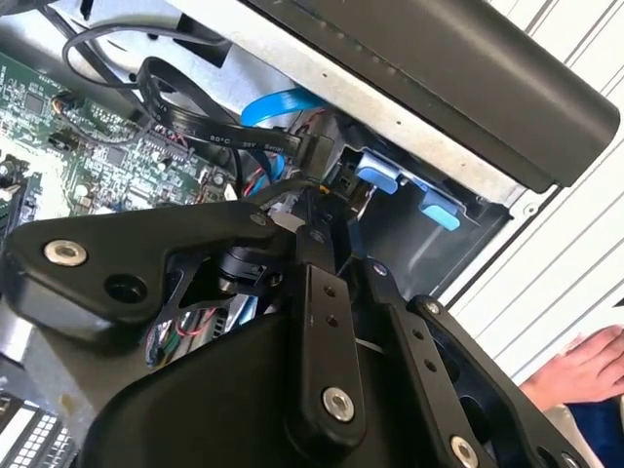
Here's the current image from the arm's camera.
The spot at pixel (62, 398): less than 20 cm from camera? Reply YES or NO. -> YES
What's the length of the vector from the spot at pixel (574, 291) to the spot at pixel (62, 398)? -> It's about 44 cm.
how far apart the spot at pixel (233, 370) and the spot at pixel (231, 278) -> approx 4 cm
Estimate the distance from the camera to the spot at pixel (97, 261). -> It's 7 cm away.
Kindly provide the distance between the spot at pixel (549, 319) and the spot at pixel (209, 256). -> I get 41 cm.
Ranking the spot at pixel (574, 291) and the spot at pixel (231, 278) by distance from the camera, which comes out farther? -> The spot at pixel (574, 291) is the farther one.
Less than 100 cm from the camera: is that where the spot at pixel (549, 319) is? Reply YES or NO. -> YES
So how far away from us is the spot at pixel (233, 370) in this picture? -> Estimated at 7 cm.
